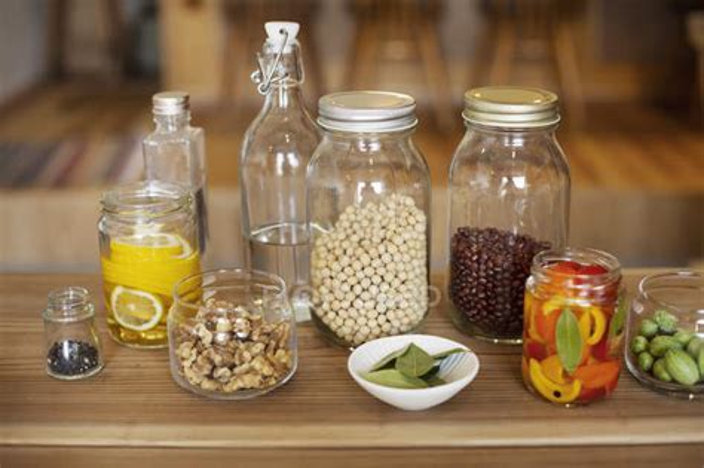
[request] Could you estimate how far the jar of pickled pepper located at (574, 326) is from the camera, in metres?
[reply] approximately 1.193 metres
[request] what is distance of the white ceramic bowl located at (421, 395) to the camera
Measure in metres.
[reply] approximately 1.200 metres
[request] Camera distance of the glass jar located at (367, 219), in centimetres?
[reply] approximately 130.8 centimetres
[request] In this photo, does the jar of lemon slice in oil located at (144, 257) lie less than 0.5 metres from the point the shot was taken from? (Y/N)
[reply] N
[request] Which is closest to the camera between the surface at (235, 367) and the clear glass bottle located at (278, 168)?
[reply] the surface at (235, 367)
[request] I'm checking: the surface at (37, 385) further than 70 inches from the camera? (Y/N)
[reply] N
